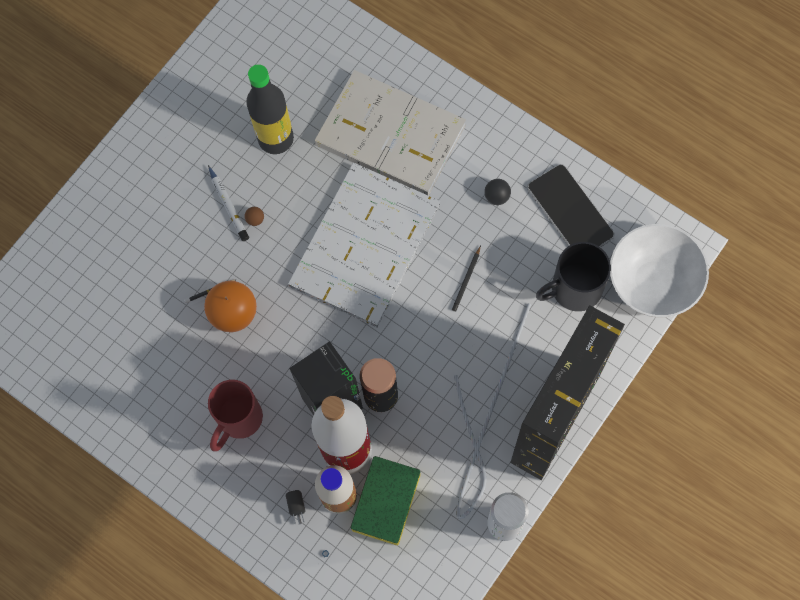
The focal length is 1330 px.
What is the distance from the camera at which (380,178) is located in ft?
7.090

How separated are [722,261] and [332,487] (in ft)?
4.817

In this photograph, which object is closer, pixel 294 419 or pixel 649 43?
pixel 294 419

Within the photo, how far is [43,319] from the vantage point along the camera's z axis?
2.121 m

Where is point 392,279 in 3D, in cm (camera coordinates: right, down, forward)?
(-1.2, -3.2, 210.9)

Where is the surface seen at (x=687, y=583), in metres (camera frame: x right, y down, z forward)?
(0.609, 0.600, 2.825)

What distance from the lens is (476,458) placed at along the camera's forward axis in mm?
2037

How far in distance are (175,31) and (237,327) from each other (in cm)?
140.5

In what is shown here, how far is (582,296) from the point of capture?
2.027m

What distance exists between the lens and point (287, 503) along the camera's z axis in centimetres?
199.7

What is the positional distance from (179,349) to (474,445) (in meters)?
0.487

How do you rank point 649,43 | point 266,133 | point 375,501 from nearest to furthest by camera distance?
1. point 375,501
2. point 266,133
3. point 649,43

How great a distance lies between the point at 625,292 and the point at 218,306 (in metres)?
0.634

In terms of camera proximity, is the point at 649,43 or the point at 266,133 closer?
the point at 266,133

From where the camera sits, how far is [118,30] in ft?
10.664

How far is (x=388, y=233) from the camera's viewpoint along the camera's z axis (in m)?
2.133

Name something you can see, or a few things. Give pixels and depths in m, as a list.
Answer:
- book (390, 132): 2.178 m
- mug (579, 275): 2.116 m

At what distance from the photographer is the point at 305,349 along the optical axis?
2.095 m
